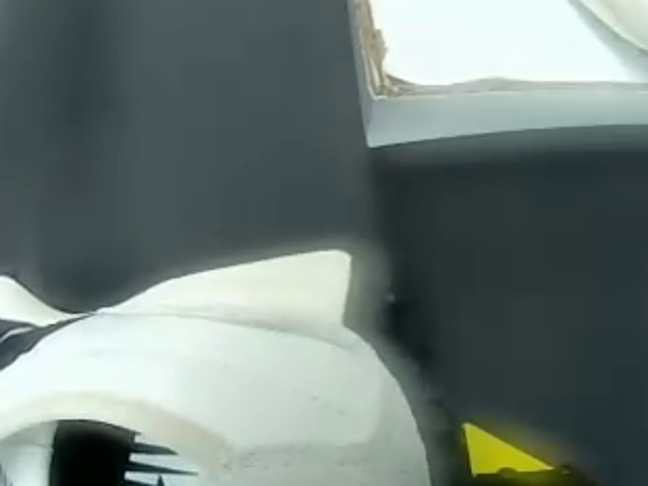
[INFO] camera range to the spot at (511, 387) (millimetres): 251
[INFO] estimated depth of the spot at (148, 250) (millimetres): 271
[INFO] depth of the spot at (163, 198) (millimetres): 270
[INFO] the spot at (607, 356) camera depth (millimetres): 243
